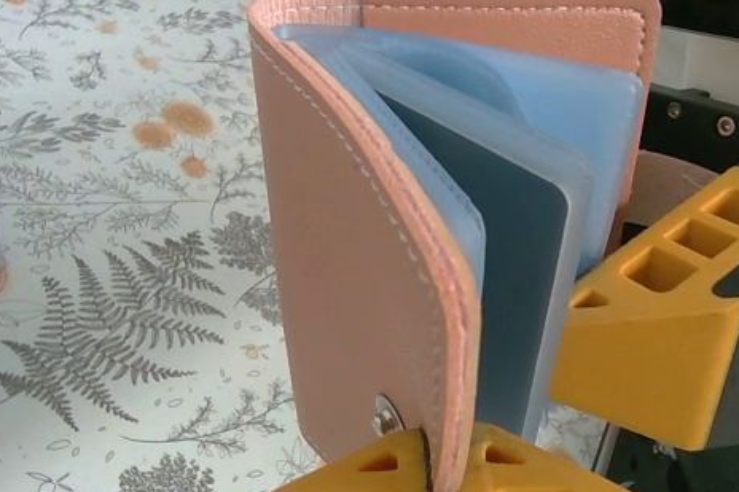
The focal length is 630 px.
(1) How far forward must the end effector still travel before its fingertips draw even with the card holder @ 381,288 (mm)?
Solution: 9 millimeters.
